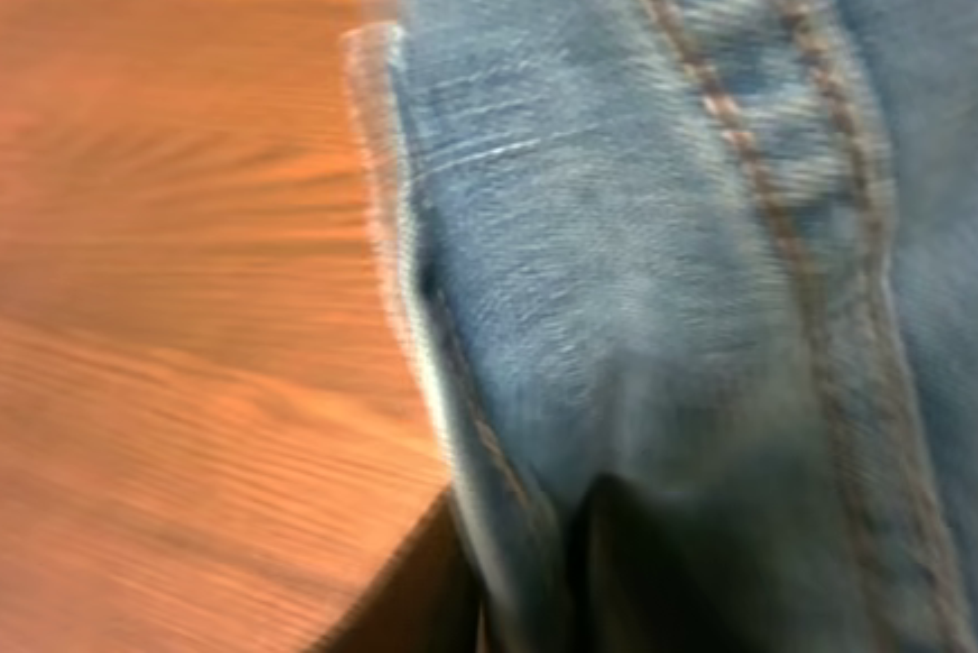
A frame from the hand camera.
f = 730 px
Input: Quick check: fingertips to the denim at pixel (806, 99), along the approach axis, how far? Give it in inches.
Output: 10.0 inches
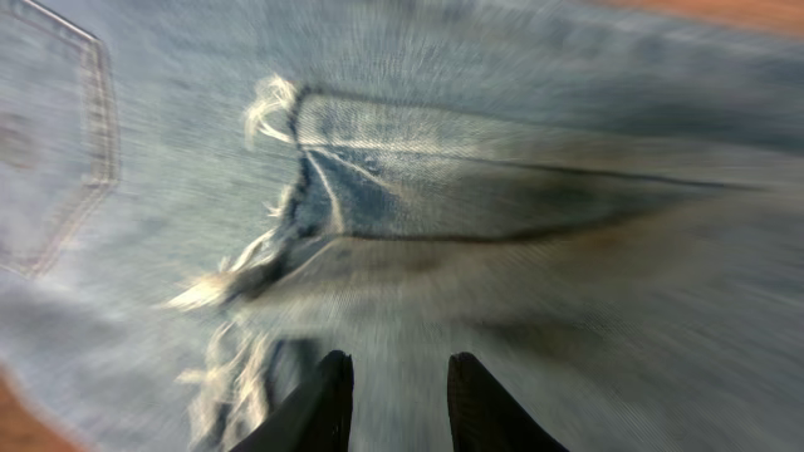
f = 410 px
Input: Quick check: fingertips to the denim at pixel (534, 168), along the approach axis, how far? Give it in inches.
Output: 1.7 inches
